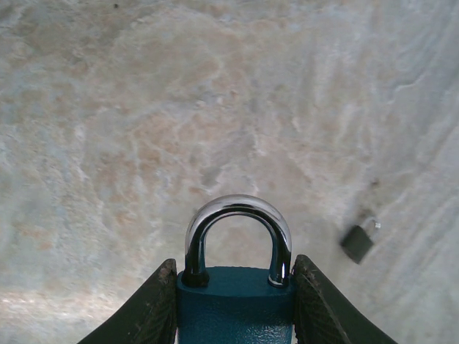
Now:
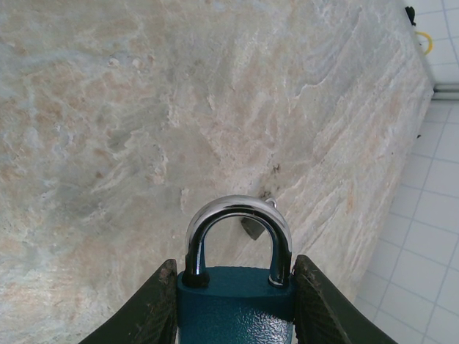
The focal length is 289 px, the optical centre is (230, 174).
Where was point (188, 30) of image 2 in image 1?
[265, 58]
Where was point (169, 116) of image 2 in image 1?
[255, 146]
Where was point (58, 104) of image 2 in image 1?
[156, 151]
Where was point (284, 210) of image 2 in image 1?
[388, 229]
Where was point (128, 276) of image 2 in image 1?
hidden
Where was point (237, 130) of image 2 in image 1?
[326, 149]
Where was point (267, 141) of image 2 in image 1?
[361, 155]
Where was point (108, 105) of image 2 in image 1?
[198, 145]
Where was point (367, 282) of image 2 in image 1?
out of view
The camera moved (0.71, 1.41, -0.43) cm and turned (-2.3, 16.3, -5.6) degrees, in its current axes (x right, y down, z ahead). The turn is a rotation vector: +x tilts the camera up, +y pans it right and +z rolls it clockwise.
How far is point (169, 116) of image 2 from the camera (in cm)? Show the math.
In image 1: (255, 146)
Lens distortion: small
Corrected for the turn = (255, 146) rotated by (2.3, -16.3, 5.6) degrees = (175, 132)
Shift in y = 132 − 116 = 16 px
Pixels from centre = 132 − 174 = -42 px
Depth = (focal length × move down − pixels from centre × move ahead) ÷ shift = (289 × 1.41 − (-42) × (-0.43)) ÷ 16 = (407.49 − 18.06) ÷ 16 = 389.43 ÷ 16 = 24.3 cm
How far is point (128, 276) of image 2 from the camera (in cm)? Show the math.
In image 1: hidden, so can't triangulate
Depth by eye ≈ 25.0 cm
